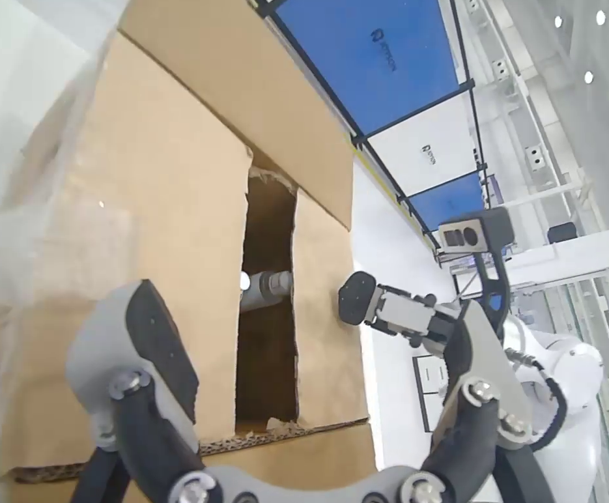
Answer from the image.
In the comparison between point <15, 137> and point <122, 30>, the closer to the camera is point <122, 30>.
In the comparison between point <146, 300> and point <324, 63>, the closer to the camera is point <146, 300>.
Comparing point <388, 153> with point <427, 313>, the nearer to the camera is point <427, 313>.
